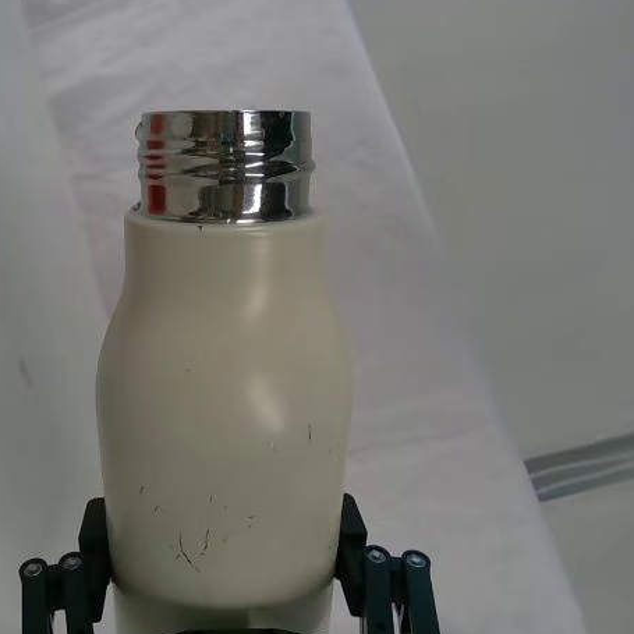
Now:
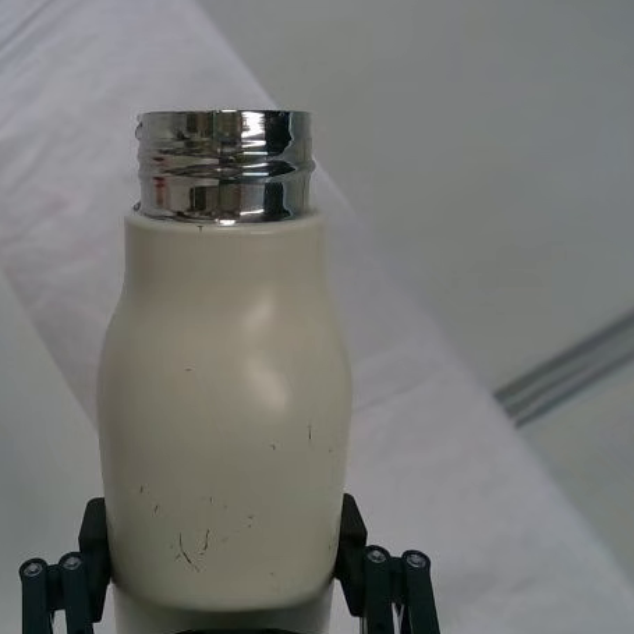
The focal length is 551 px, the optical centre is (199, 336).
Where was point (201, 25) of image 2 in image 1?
[342, 17]
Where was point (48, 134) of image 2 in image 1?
[156, 82]
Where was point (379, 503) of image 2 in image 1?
[389, 539]
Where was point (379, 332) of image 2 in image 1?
[438, 371]
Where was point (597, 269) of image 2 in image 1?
out of view
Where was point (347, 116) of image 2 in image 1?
[444, 150]
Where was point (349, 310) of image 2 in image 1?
[413, 341]
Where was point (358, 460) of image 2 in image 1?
[381, 491]
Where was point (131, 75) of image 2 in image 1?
[257, 47]
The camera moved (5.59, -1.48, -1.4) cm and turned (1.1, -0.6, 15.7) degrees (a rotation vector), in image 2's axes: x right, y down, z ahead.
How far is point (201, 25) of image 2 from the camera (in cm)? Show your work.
In image 1: (342, 17)
Lens distortion: small
Corrected for the turn = (342, 17) rotated by (-1.1, 0.6, -15.7) degrees = (257, 3)
Disparity in x = 257 - 201 = 56 px
Pixels from centre = 257 - 199 = 58 px
Depth = (focal length * move right - pixels from centre * move ahead) / disparity = (551 * 5.59 - 58 * (-1.4)) / 56 = (3080.09 - (-81.2)) / 56 = 3161.29 / 56 = 56.5 cm
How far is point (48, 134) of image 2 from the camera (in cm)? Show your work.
In image 1: (156, 82)
Lens distortion: small
Corrected for the turn = (156, 82) rotated by (-1.1, 0.6, -15.7) degrees = (97, 115)
Disparity in x = 97 - 48 = 49 px
Pixels from centre = 97 - 199 = -102 px
Depth = (focal length * move right - pixels from centre * move ahead) / disparity = (551 * 5.59 - (-102) * (-1.4)) / 49 = (3080.09 - 142.8) / 49 = 2937.29 / 49 = 59.9 cm
